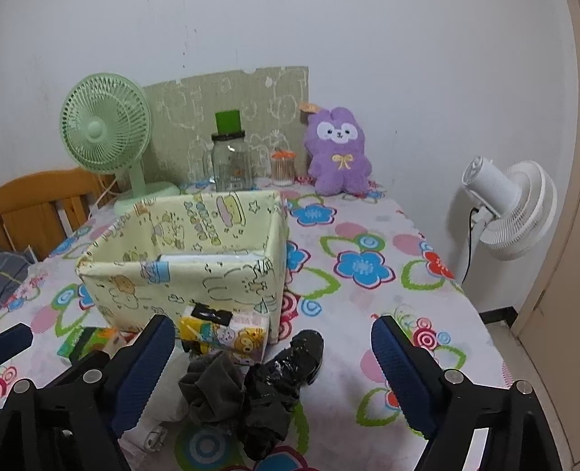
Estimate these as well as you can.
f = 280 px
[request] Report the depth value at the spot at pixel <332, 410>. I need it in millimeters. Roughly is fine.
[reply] Roughly 190 mm.
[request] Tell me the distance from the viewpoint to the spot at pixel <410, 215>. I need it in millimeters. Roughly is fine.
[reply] Roughly 778 mm.
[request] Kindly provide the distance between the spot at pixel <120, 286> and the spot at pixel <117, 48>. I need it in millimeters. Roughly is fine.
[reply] Roughly 691 mm.
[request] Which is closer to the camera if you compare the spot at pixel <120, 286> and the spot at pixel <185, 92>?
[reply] The spot at pixel <120, 286>.
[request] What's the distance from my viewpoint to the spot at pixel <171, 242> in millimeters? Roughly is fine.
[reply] Roughly 365 mm.
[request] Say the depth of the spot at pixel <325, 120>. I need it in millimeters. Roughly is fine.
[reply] Roughly 593 mm.
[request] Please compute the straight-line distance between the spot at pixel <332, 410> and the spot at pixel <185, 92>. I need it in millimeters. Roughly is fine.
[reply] Roughly 711 mm.
